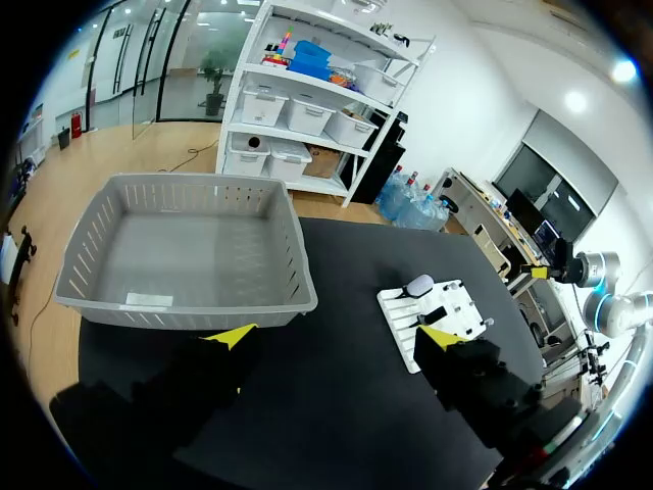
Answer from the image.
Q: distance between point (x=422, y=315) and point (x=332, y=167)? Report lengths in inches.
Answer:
67.6 inches
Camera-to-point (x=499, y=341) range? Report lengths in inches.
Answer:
16.5 inches
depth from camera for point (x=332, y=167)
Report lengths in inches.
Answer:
71.8 inches
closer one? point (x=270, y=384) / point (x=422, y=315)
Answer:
point (x=270, y=384)
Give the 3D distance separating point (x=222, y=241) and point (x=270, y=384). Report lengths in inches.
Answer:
9.2 inches
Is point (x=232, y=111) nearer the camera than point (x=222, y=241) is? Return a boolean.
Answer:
false
